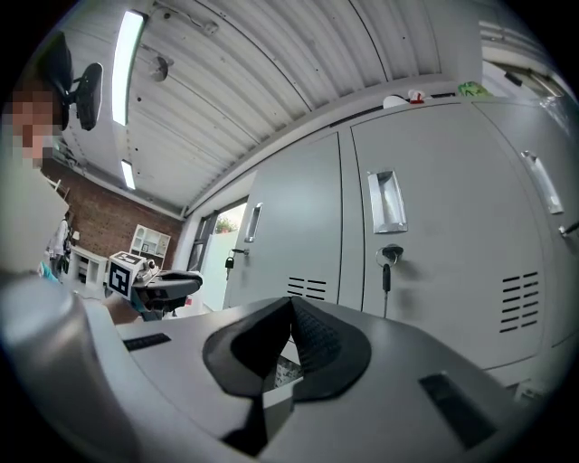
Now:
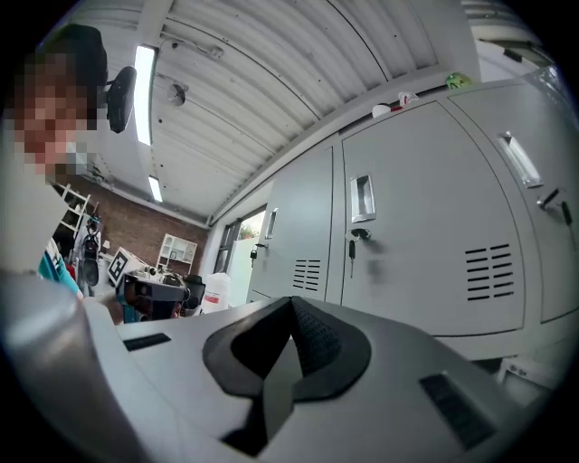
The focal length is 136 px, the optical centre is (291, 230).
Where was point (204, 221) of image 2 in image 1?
[178, 211]
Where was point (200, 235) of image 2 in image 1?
[174, 227]
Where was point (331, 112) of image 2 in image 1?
[324, 105]
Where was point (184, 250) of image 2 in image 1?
[156, 242]
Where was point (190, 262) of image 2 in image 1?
[162, 256]
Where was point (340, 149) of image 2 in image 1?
[349, 136]
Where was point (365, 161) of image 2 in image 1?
[384, 155]
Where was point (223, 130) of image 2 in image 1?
[205, 113]
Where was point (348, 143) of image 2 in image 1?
[359, 130]
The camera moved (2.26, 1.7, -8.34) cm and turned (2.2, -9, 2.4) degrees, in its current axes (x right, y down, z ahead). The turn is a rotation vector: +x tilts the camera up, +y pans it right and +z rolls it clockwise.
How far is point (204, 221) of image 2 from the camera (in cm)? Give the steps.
Same point in image 1: (178, 211)
Lens distortion: too large to triangulate
Depth by eye ≈ 355.8 cm
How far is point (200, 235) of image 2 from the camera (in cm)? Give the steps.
Same point in image 1: (174, 227)
Lens distortion: too large to triangulate
Depth by eye ≈ 376.3 cm
